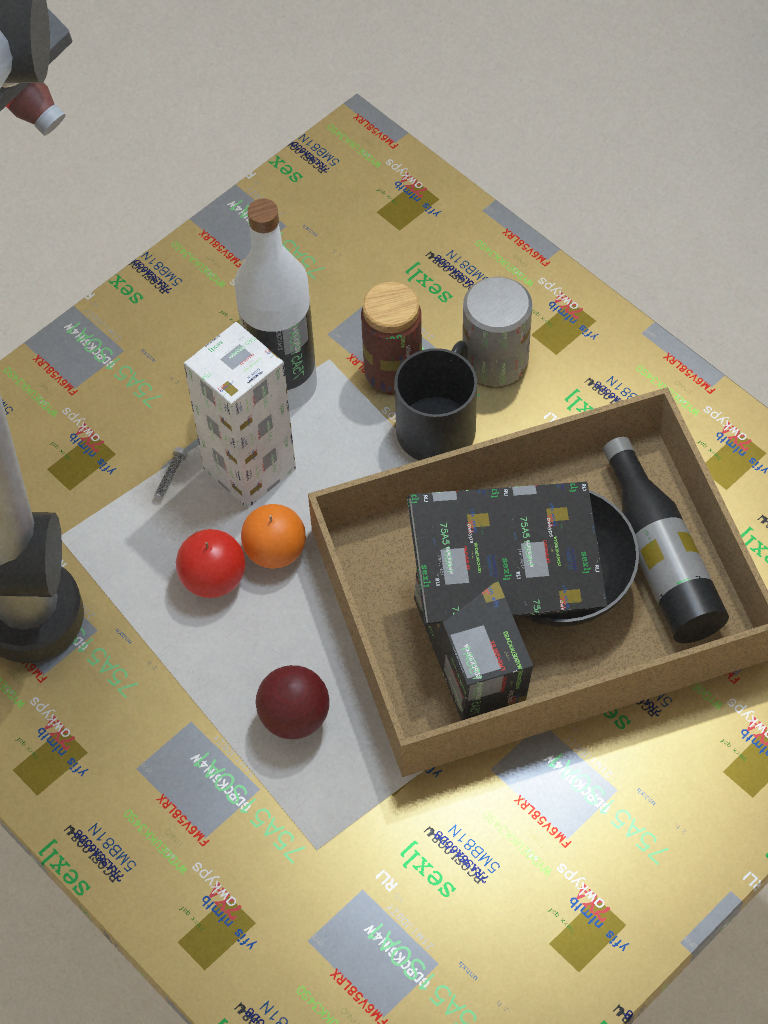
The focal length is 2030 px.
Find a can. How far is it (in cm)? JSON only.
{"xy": [497, 329], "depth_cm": 215.6}
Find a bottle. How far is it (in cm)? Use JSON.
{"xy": [277, 302], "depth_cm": 207.3}
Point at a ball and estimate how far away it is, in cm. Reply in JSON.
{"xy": [292, 702], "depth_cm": 198.1}
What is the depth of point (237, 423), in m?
2.036
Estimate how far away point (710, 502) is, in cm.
210.3
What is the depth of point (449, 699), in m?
2.052
